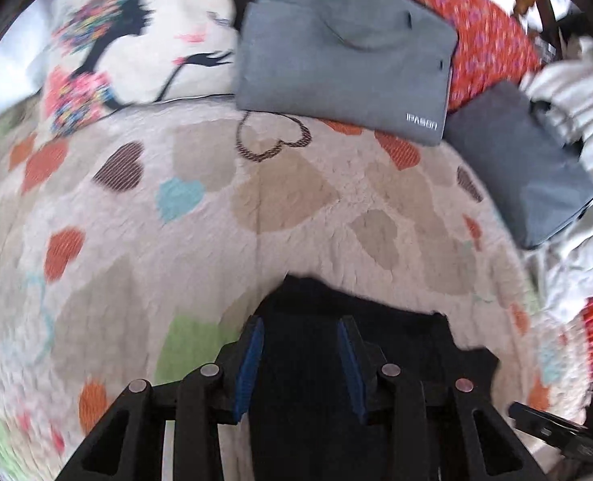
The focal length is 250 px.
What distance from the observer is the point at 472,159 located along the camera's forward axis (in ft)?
1.341

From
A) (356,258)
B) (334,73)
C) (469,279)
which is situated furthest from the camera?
(334,73)

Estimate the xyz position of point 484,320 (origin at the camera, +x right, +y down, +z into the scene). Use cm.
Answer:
(23.5, 9.5, 23.2)

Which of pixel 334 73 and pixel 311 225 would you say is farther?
pixel 334 73

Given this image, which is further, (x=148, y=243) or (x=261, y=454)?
(x=148, y=243)

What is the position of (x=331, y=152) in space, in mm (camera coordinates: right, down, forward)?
(44, -115, 308)

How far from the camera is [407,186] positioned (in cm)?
31.6

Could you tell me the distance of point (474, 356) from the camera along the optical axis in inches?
7.62

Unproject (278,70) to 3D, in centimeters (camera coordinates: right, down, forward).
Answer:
(-2.7, -24.1, 29.1)

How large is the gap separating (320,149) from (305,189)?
0.258 ft

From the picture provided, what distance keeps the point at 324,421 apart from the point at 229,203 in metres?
0.210

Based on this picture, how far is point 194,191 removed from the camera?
0.239m

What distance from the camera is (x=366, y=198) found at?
10.91 inches

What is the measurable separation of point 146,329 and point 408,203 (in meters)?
0.319

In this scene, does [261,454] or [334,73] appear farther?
[334,73]

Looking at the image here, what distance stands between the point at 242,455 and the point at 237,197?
0.753 feet

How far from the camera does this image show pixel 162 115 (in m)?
0.284

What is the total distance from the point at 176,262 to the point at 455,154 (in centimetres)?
53.4

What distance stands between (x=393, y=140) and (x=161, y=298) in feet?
1.302

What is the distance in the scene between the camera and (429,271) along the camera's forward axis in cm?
24.9

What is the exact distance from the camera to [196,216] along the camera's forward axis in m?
0.225

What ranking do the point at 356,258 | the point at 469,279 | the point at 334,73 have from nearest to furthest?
the point at 356,258
the point at 469,279
the point at 334,73

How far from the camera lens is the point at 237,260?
20.8cm
